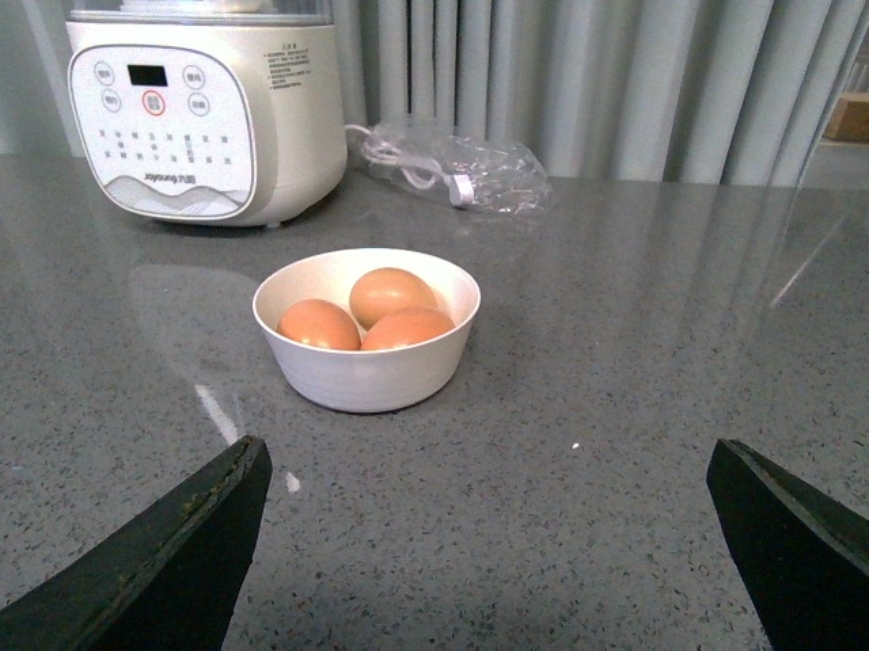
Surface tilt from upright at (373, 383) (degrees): 15 deg
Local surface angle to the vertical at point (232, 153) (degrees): 0 deg
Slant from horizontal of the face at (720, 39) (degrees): 83 deg
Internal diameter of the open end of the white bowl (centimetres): 11.1 centimeters
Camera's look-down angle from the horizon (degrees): 30 deg
